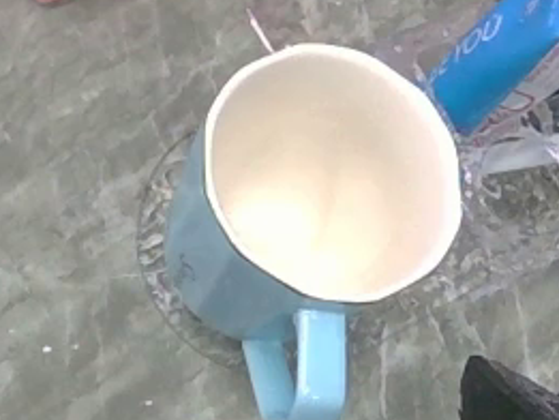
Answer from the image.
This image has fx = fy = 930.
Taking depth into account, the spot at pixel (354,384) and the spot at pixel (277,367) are 82 mm apart.
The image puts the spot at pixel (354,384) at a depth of 383 mm.
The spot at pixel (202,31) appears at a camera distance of 418 mm.
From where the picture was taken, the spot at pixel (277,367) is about 310 mm away.
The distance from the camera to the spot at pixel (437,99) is 338 mm.
